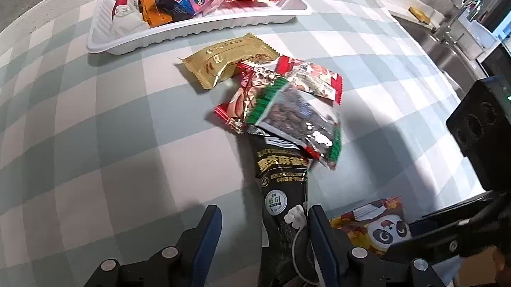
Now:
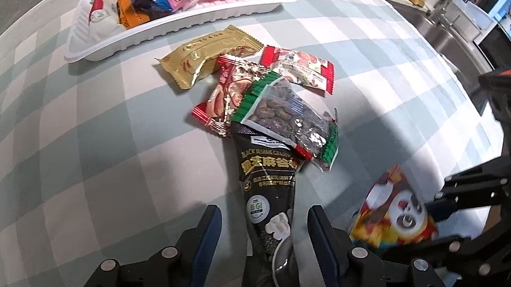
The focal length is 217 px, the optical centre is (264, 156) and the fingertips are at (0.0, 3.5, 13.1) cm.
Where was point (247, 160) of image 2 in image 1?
[263, 159]
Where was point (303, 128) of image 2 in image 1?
[312, 130]
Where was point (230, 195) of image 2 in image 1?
[245, 190]
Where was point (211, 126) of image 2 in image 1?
[231, 125]
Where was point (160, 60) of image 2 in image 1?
[183, 60]
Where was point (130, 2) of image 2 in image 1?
[154, 2]
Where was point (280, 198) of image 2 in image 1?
[295, 192]
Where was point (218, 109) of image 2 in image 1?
[238, 110]
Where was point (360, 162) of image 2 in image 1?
[363, 167]
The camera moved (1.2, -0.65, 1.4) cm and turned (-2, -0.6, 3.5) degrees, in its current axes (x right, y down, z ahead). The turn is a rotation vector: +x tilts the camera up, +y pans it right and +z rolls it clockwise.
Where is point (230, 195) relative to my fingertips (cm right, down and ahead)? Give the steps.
Same point in image 1: (245, 190)
Lens distortion: small
With the camera's turn undone = (245, 190) rotated by (2, 0.6, -3.5) degrees = (249, 183)
Disparity in x = 249 - 230 = 19 px
Pixels from centre = 249 - 264 = -15 px
Depth = (focal length * move right - pixels from centre * move ahead) / disparity = (217 * 1.2 - (-15) * 1.4) / 19 = (260.4 - (-21)) / 19 = 281.4 / 19 = 14.8 cm
Right of the camera = (x - centre x) * depth / focal length = (230 - 264) * 14.8 / 217 = -2.3 cm
Down from the camera = (y - centre y) * depth / focal length = (195 - 156) * 14.8 / 217 = 2.7 cm
Offset = (right, down, depth) - fingertips = (-2.3, 2.7, 14.8) - (0.0, 3.5, 13.1) = (-2.3, -0.8, 1.7) cm
Between the fingers? no
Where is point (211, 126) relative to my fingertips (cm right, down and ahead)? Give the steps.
Same point in image 1: (231, 125)
Lens distortion: small
With the camera's turn undone = (231, 125) rotated by (2, 0.6, -3.5) degrees = (231, 119)
Disparity in x = 231 - 211 = 20 px
Pixels from centre = 231 - 264 = -33 px
Depth = (focal length * move right - pixels from centre * move ahead) / disparity = (217 * 1.2 - (-33) * 1.4) / 20 = (260.4 - (-46.2)) / 20 = 306.6 / 20 = 15.3 cm
Right of the camera = (x - centre x) * depth / focal length = (211 - 264) * 15.3 / 217 = -3.7 cm
Down from the camera = (y - centre y) * depth / focal length = (126 - 156) * 15.3 / 217 = -2.1 cm
Offset = (right, down, depth) - fingertips = (-3.7, -2.1, 15.3) - (0.0, 3.5, 13.1) = (-3.7, -5.6, 2.2) cm
Between the fingers? no
